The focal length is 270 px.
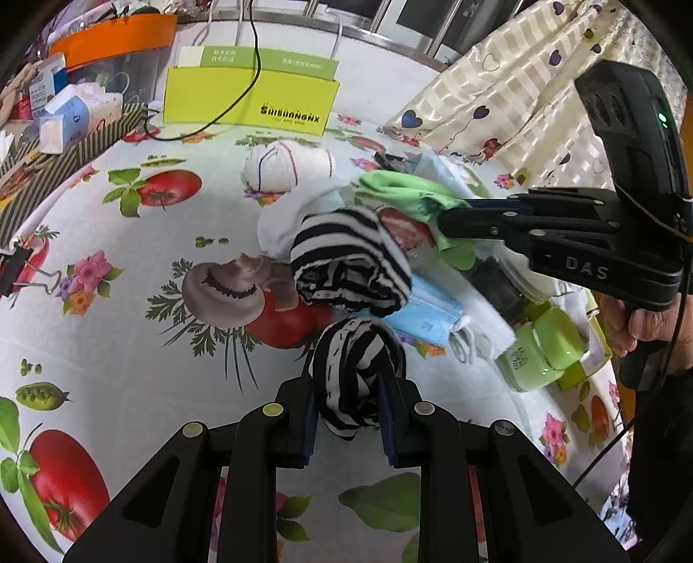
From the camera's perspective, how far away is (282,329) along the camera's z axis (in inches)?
6.04

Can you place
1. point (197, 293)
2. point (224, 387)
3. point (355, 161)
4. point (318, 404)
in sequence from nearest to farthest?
point (318, 404) → point (224, 387) → point (197, 293) → point (355, 161)

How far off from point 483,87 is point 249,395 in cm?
69.3

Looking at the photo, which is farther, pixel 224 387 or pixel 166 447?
pixel 224 387

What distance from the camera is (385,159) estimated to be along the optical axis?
1.196 ft

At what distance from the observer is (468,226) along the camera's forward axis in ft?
0.494

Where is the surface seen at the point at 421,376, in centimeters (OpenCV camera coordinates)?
(5.0, 5.5, 16.2)

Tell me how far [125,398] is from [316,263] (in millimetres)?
125

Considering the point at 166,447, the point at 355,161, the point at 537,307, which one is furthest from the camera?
the point at 355,161

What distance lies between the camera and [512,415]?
16.2cm

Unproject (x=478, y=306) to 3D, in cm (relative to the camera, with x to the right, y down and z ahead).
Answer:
(9.9, 1.1, 18.0)

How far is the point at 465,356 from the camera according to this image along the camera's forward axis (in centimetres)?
18.5

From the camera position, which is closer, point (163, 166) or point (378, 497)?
point (378, 497)

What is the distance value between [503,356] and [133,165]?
16.40 inches

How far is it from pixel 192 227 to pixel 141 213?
0.183ft

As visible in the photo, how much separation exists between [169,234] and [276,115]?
289 mm

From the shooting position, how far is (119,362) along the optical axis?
0.340ft

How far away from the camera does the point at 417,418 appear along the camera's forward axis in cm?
7.1

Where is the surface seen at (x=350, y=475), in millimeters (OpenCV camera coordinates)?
(3, 93, 112)

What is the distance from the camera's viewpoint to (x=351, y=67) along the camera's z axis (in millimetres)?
424

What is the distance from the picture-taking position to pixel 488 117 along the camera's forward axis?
18.13 inches

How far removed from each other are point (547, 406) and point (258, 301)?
26.3 cm

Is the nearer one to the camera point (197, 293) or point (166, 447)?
point (166, 447)
